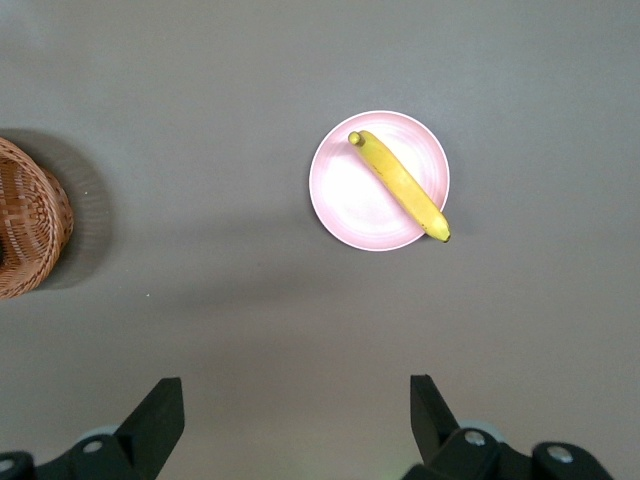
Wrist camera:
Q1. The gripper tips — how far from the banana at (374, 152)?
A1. 38.9cm.

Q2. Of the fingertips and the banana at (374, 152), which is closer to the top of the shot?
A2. The banana at (374, 152).

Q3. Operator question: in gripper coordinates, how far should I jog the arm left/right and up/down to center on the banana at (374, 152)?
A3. Right 8.2cm, up 13.5cm.

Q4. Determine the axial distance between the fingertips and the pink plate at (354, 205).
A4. 41.4cm.

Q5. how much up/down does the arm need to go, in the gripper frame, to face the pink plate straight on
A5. Up 6.5cm.

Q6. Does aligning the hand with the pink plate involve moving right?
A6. Yes.

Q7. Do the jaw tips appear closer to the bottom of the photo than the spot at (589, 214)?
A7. Yes.

